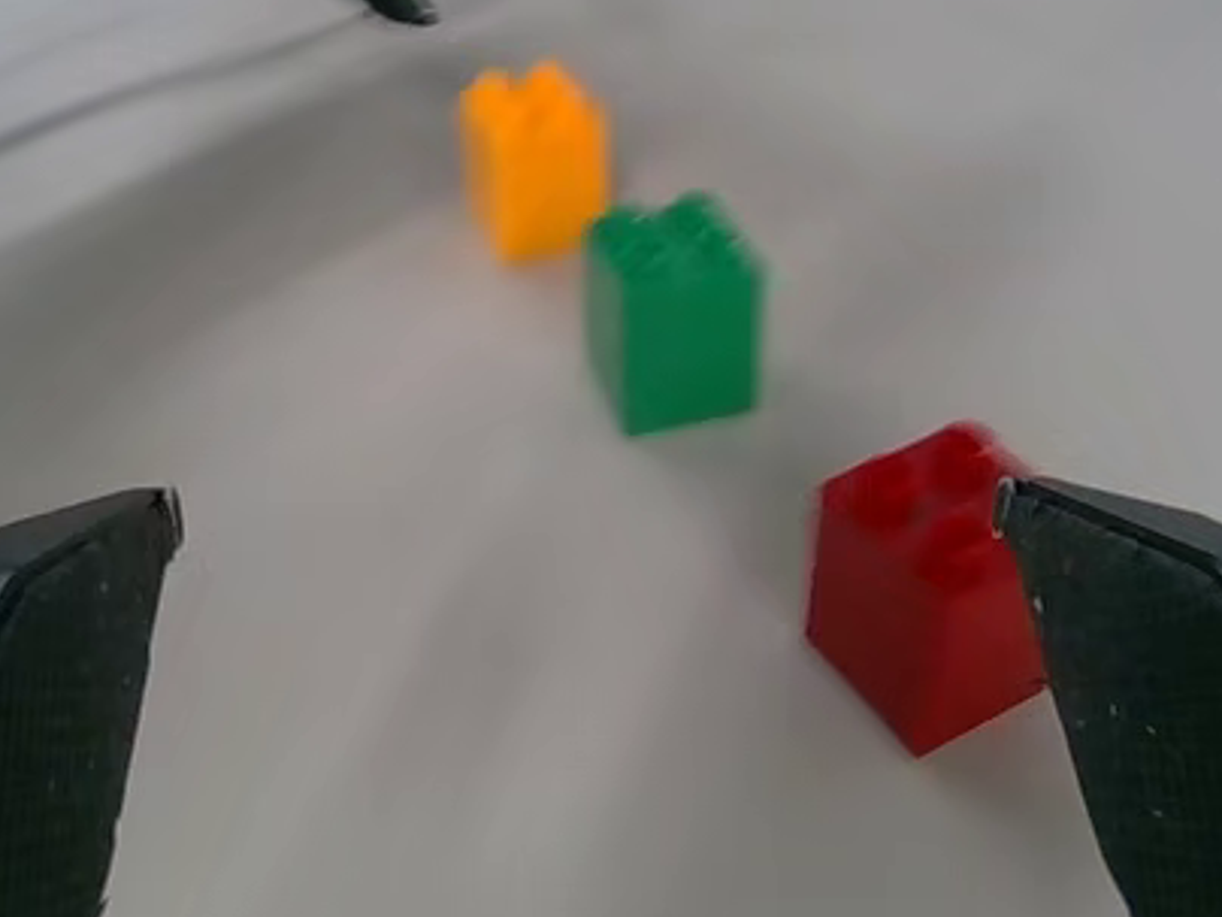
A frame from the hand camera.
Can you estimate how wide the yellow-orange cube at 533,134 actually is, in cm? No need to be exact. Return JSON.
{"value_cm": 4}

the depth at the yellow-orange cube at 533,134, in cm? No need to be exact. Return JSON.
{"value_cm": 30}

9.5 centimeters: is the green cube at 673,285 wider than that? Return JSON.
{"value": false}

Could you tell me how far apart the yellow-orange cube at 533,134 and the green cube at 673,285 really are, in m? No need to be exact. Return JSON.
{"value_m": 0.08}

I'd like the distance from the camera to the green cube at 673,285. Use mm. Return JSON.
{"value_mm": 241}

